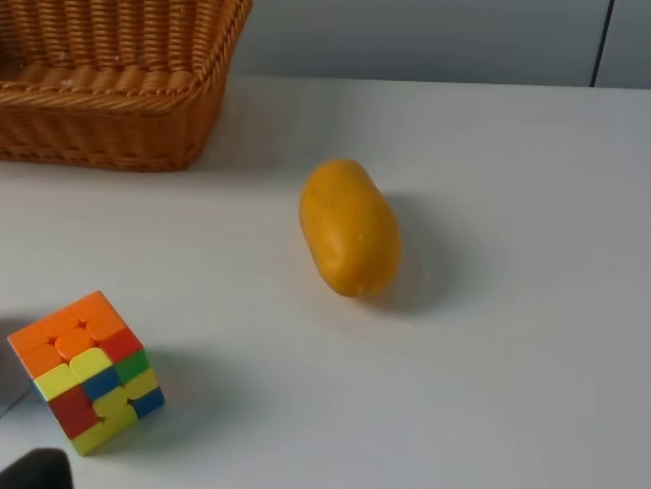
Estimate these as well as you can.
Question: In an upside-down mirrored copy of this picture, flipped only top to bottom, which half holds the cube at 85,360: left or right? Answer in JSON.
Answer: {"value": "left"}

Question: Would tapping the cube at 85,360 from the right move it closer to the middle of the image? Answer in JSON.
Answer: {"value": "no"}

